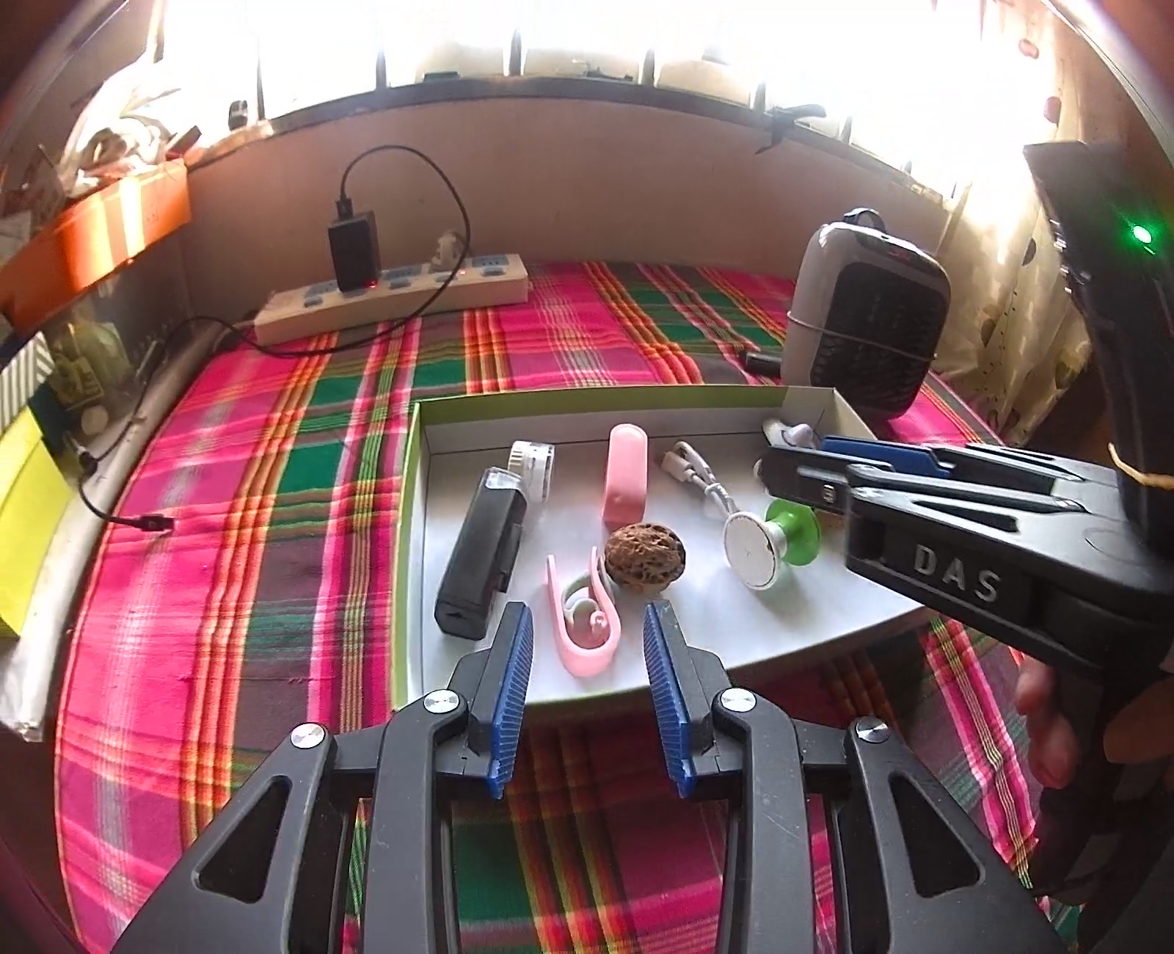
Q: I'm about to grab the walnut at pixel (642, 555). How wide is it in meters?
A: 0.031 m
Q: what depth is the walnut at pixel (642, 555) at
Answer in meters.
A: 0.162 m
Q: Distance of the pink curled clip at pixel (588, 627) from the lens in meters?
A: 0.156 m
